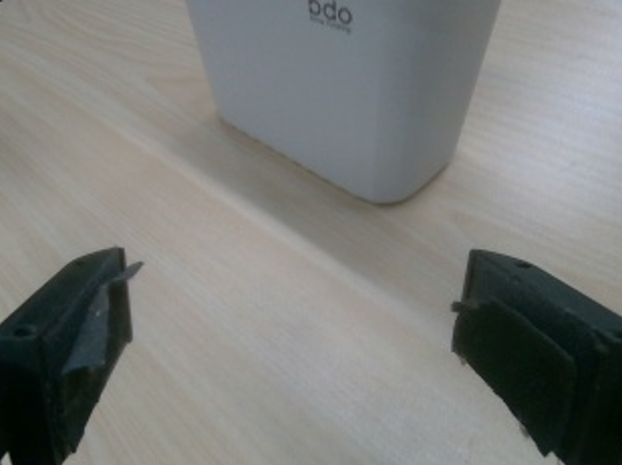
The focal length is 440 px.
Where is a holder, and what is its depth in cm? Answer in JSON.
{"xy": [351, 91], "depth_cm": 17.6}
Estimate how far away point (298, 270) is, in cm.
20.5
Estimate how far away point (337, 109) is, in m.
0.190
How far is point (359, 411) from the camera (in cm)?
16.4
